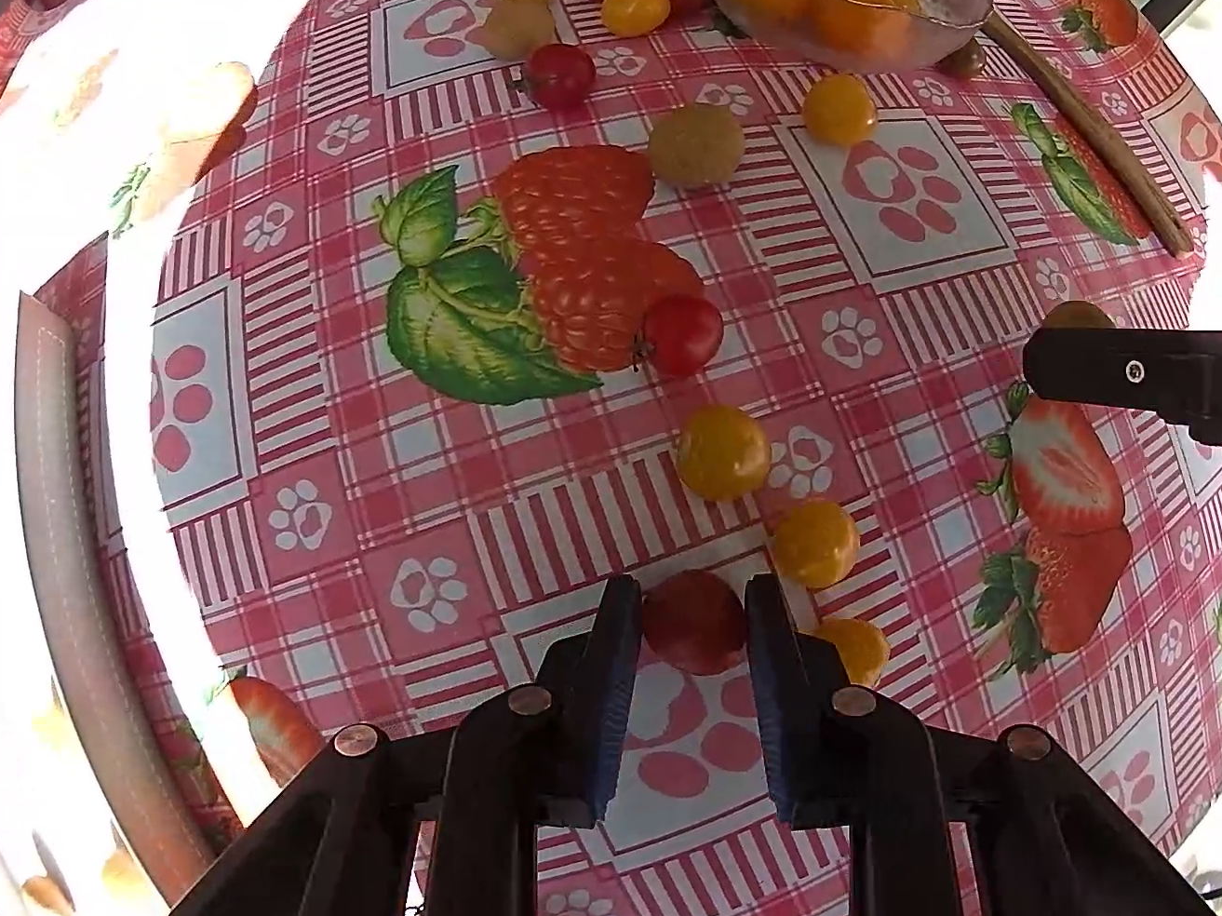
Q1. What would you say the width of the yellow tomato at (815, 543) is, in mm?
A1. 22 mm

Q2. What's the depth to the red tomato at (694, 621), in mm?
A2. 121 mm

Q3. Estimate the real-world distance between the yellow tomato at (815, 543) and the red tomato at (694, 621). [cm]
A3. 3 cm

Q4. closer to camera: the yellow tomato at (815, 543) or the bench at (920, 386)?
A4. the yellow tomato

